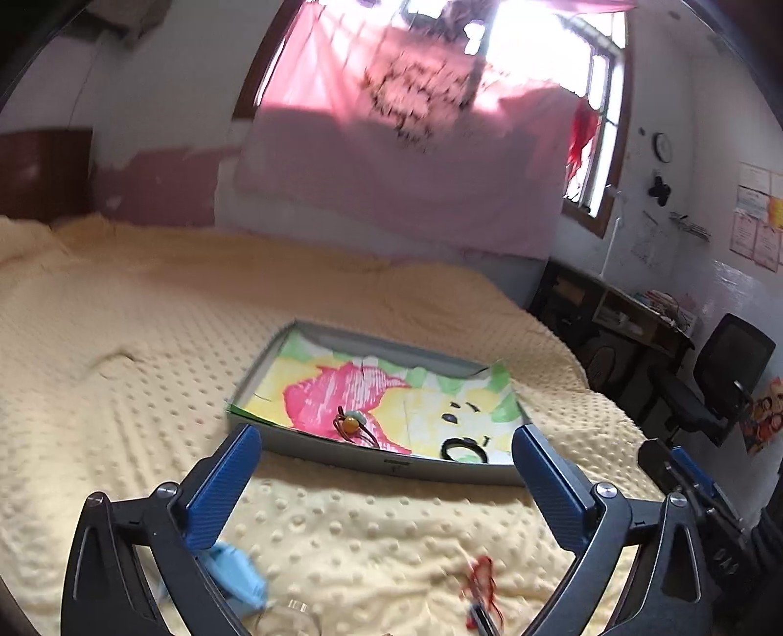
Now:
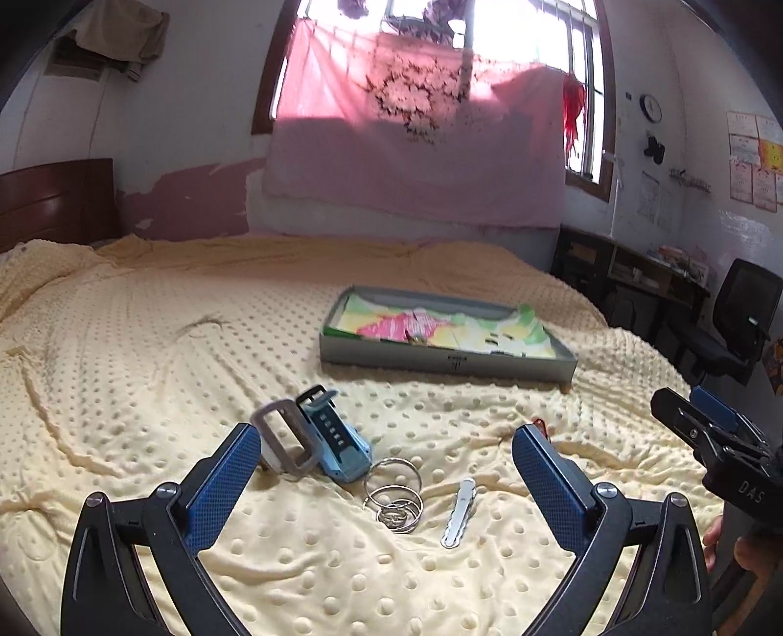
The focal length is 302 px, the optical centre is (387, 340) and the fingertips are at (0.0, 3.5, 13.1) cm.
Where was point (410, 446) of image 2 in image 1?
[311, 593]
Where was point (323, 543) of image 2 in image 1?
out of view
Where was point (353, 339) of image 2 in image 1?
[264, 425]
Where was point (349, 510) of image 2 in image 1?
out of view
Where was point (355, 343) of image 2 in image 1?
[267, 430]
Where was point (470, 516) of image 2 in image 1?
out of view
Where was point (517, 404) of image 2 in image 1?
[461, 536]
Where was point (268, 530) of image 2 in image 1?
out of view
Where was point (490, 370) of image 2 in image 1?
[437, 476]
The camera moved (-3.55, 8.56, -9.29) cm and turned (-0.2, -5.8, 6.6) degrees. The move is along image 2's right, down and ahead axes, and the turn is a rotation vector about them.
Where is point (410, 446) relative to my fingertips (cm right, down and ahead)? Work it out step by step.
In image 1: (311, 593)
Lens distortion: too large to triangulate
Depth by eye ≈ 24.5 cm
Right of the camera ≈ 2.0 cm
Down from the camera ≈ 9.0 cm
From the fingertips = (right, down, depth) − fingertips = (2.0, 9.0, 24.5) − (0.0, 3.5, 13.1) = (2.0, 5.5, 11.4) cm
Between the fingers? no
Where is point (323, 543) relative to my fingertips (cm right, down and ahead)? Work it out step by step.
In image 1: out of view, so can't triangulate
Depth by eye ≈ 14.9 cm
Right of the camera ≈ -3.8 cm
Down from the camera ≈ 12.2 cm
From the fingertips = (right, down, depth) − fingertips = (-3.8, 12.2, 14.9) − (0.0, 3.5, 13.1) = (-3.8, 8.7, 1.8) cm
Between the fingers? no
